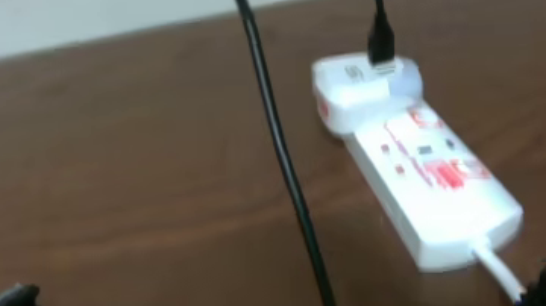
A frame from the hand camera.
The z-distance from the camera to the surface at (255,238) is 30.2cm.
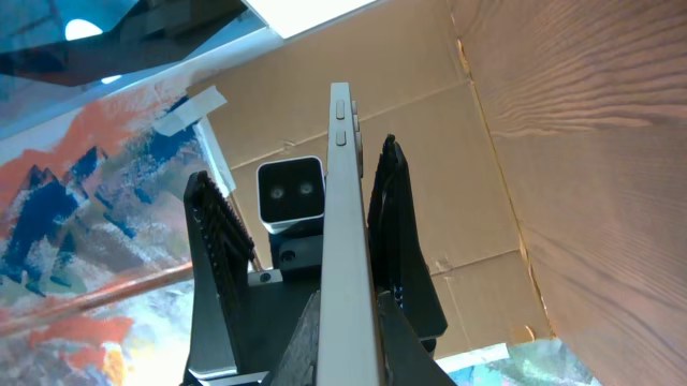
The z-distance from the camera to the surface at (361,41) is 71.4cm.
